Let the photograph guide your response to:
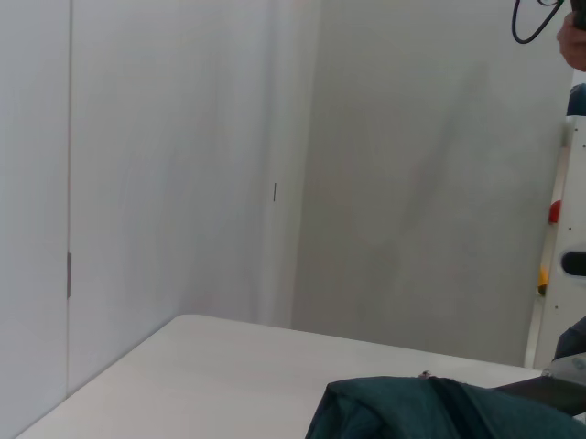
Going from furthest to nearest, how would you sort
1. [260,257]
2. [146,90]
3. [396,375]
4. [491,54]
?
[491,54] → [260,257] → [396,375] → [146,90]

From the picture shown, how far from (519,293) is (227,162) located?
0.92 m

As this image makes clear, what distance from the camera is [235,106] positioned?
824 millimetres

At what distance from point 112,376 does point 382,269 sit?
93.1 cm

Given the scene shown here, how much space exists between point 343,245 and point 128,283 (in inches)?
34.19

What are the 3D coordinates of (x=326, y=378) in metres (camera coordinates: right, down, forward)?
(0.045, 0.178, 0.636)

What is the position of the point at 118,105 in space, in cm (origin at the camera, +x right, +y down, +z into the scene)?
(-15.7, -10.8, 52.2)

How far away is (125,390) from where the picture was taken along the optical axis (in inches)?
22.01

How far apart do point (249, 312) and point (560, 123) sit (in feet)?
2.81

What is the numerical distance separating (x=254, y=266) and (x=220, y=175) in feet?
0.97

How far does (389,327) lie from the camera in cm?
143.5

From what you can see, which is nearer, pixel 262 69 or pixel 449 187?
pixel 262 69

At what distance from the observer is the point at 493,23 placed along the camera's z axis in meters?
1.30

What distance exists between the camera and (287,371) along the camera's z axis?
641 millimetres

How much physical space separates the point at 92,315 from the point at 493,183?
1081mm

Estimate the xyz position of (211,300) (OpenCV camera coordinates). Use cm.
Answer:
(-11.6, 12.2, 86.4)

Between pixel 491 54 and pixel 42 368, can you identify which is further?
pixel 491 54

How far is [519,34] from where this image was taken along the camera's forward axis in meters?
1.30

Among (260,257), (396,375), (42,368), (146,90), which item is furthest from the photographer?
(260,257)

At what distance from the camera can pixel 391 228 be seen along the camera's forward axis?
1.39 m

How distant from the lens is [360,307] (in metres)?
1.43

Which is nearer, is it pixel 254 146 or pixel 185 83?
pixel 185 83

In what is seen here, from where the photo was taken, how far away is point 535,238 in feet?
4.51
